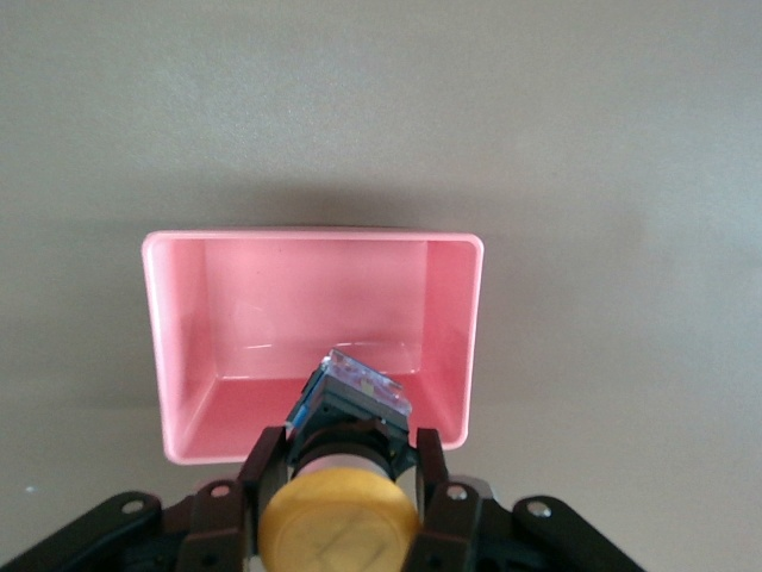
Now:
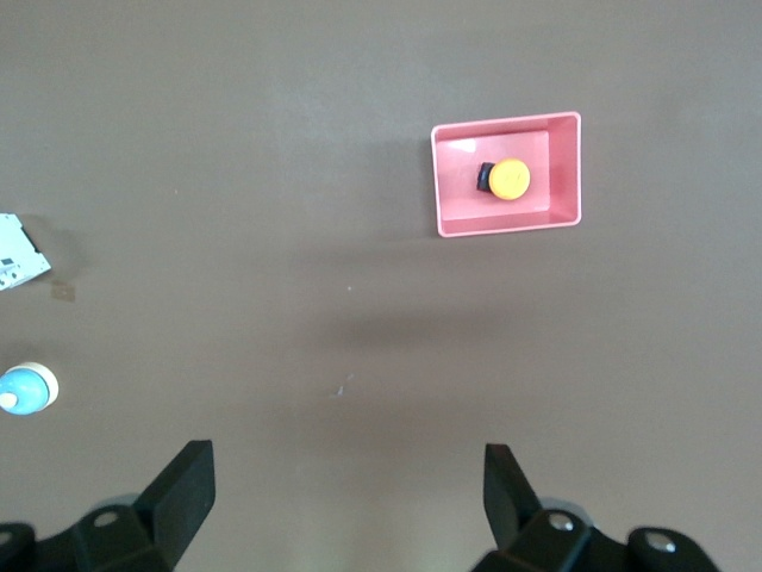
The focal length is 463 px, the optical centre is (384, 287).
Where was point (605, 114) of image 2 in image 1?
[530, 219]
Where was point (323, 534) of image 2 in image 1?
out of view
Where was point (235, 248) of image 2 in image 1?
out of view
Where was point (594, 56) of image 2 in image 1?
[522, 113]
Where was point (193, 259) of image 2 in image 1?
out of view
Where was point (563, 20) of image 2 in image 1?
[473, 35]
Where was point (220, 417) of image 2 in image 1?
out of view
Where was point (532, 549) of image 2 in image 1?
on the gripper
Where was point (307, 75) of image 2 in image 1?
out of view
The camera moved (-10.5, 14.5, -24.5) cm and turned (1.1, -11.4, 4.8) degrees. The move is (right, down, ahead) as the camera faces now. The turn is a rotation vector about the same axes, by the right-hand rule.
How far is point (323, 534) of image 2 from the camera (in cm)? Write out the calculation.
Same point in image 1: out of view, so can't triangulate
Estimated depth ≈ 64.1 cm
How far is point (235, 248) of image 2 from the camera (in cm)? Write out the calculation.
Same point in image 1: out of view, so can't triangulate
Estimated depth ≈ 54.7 cm
